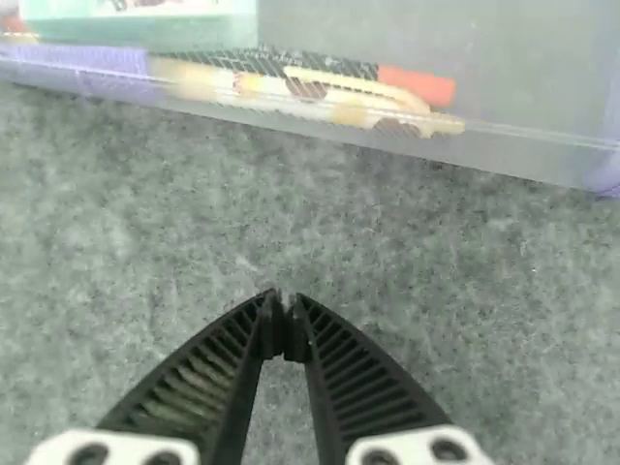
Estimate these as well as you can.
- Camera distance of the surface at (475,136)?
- approx. 14.9 cm
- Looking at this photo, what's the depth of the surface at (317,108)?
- approx. 14.6 cm
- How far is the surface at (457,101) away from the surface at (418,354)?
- approx. 8.6 cm
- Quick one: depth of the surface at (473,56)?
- approx. 15.3 cm
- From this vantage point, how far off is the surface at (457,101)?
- approx. 15.0 cm
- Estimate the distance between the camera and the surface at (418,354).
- approx. 13.7 cm
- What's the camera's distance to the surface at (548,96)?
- approx. 15.3 cm
